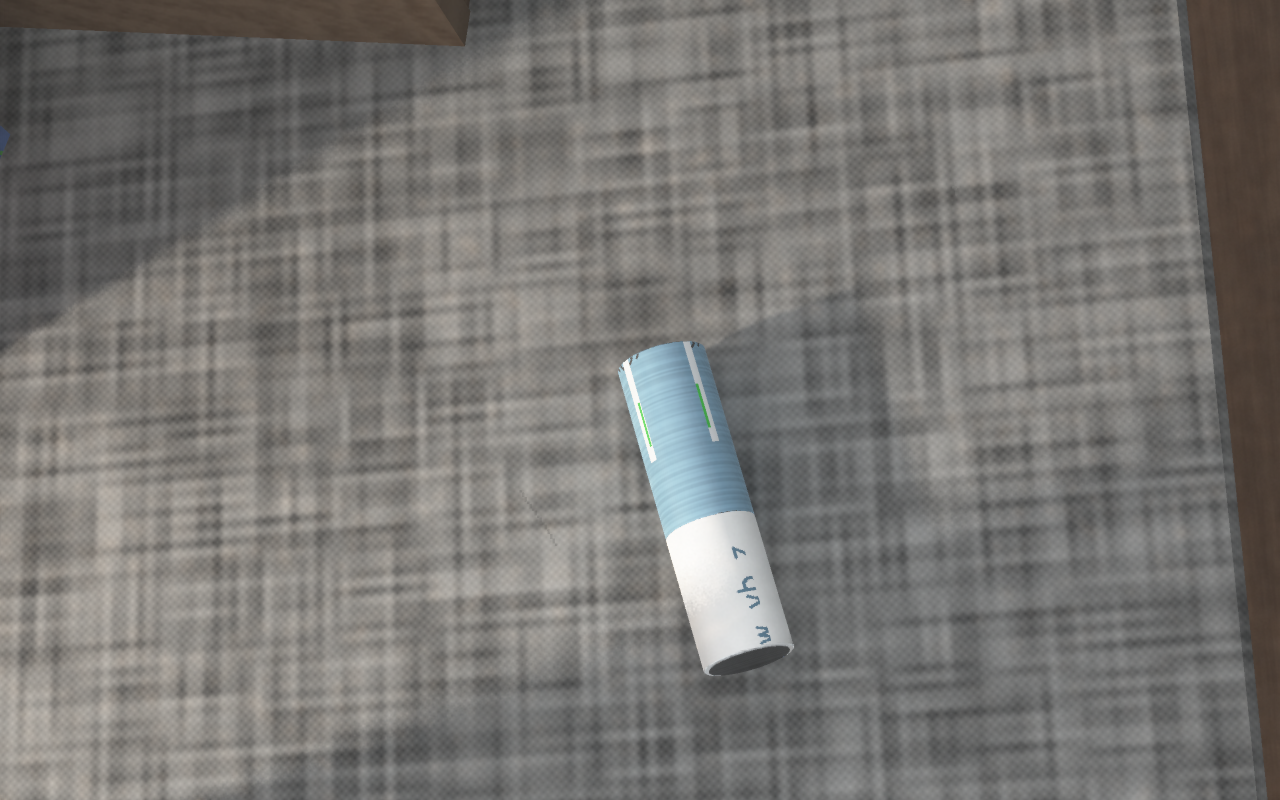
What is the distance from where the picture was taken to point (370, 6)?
565 millimetres

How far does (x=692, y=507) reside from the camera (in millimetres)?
522

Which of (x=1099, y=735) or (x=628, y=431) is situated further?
(x=628, y=431)

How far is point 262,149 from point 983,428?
0.170 metres

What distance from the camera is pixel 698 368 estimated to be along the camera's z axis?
53.4cm

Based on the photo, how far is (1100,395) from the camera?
53.1 centimetres

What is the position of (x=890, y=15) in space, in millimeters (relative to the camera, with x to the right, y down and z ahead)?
(53, -81, 562)

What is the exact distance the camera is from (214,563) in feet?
1.832

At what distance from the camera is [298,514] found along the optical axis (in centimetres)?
55.8

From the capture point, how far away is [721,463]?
0.526 m

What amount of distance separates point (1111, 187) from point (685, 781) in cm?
14.8

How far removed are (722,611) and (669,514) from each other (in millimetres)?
23

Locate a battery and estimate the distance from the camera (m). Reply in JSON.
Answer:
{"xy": [704, 509], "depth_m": 0.522}

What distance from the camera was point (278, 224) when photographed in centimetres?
57.7

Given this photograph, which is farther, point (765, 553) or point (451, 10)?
point (451, 10)

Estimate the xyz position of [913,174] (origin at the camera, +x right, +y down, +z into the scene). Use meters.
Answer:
(0.056, -0.047, 0.552)
